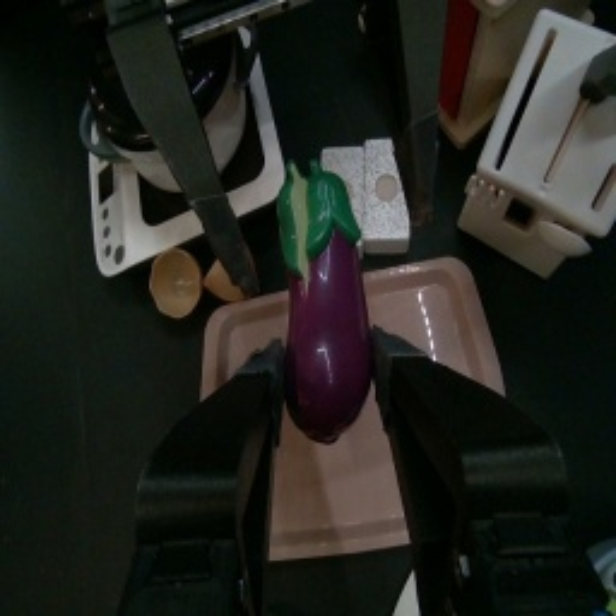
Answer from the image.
Question: Is point (131, 299) or is point (569, 102) the farther one from the camera? Format: JSON
Answer: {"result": "point (131, 299)"}

Question: How far into the scene is point (123, 443), counting from the camera? I need it in m. Format: JSON
Answer: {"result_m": 0.325}

Question: Camera-to-point (552, 126) range? I need it in m. Format: JSON
Answer: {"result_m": 0.253}

Question: Give the depth of point (92, 405) relative to the camera. I need it in m. Format: JSON
Answer: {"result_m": 0.339}

